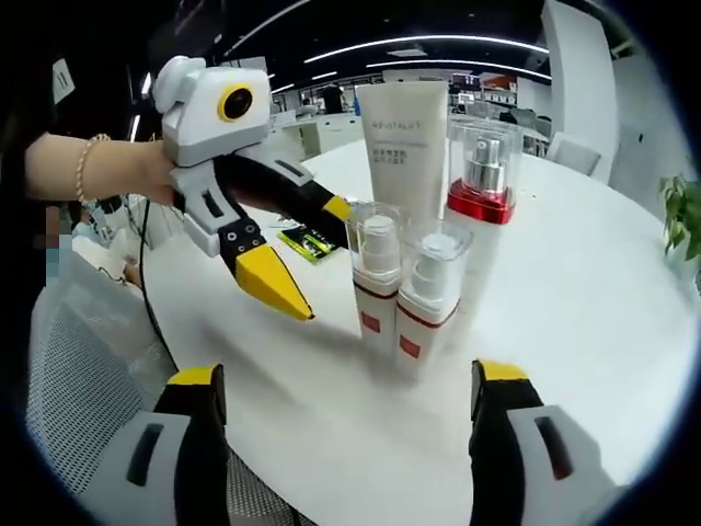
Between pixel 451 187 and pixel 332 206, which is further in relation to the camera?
pixel 332 206

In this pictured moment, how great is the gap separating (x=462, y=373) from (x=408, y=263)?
120 millimetres

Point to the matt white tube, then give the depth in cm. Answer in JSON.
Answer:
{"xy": [404, 143], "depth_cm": 12.0}

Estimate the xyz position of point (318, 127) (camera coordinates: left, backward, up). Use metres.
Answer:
(0.387, -2.678, 1.806)

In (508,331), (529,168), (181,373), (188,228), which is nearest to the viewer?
(181,373)

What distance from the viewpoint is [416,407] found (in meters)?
0.143

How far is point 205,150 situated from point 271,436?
0.212m

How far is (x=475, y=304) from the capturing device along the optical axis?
5.43 inches

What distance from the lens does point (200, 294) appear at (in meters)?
0.276

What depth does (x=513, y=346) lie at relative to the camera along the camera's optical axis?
6.30 inches

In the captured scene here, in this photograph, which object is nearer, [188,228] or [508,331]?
[188,228]

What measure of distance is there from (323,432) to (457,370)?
11.5 centimetres

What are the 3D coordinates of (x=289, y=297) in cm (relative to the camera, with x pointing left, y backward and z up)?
(3.0, -11.8, -1.8)

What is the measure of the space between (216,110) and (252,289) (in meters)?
0.115

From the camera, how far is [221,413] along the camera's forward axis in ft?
0.241

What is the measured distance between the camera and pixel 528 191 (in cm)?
40.1

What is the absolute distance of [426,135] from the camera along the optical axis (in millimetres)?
110

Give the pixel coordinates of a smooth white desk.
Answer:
(613, 318)

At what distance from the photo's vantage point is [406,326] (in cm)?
12.1
